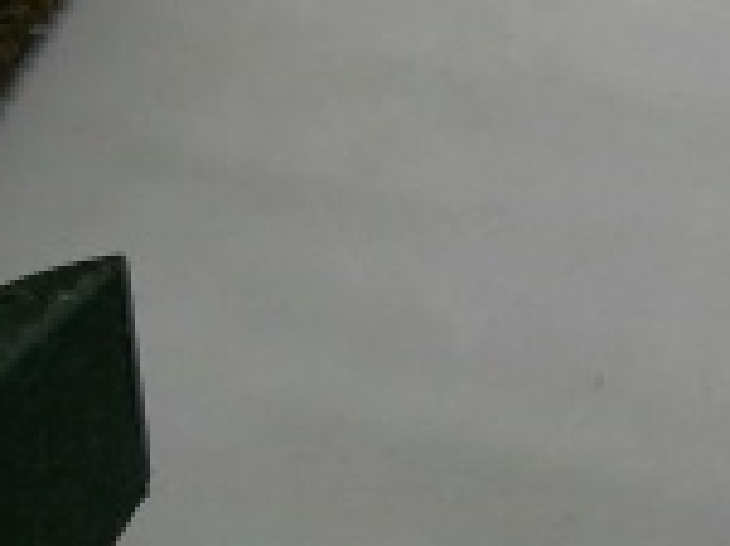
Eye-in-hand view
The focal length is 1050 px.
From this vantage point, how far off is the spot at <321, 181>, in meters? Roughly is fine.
0.15 meters
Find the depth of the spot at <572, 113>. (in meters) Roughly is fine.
0.15 meters
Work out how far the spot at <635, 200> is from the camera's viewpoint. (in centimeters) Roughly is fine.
15 centimeters
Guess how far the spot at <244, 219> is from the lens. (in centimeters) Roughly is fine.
15 centimeters
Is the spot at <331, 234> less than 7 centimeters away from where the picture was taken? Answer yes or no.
no
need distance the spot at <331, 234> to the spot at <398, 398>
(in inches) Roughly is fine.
1 inch
